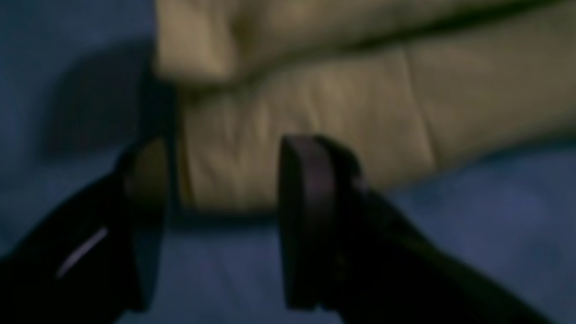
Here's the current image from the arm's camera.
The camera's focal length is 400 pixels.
Input: What is the true 3D distance from the spot at pixel (x=533, y=264) to the spot at pixel (x=427, y=231)? No need to be exact. Reply in plain English.
Output: The actual distance between the spot at pixel (x=533, y=264) and the spot at pixel (x=427, y=231) is close to 54 mm.
Input: Along the viewing direction, how far away is the spot at pixel (x=18, y=221)? No need to be exact. Reply in plain English.
Output: As far as I can tell, the spot at pixel (x=18, y=221) is 172 mm from the camera.
Input: How far into the scene is the spot at pixel (x=414, y=106), counting from the camera? No need to be exact. Reply in plain English.
Output: The estimated depth of the spot at pixel (x=414, y=106) from the camera is 183 mm.
Input: Which is closer: the spot at pixel (x=533, y=264), the spot at pixel (x=382, y=134)? Reply in plain English.
Output: Of the spot at pixel (x=533, y=264) and the spot at pixel (x=382, y=134), the shallower in depth is the spot at pixel (x=382, y=134).
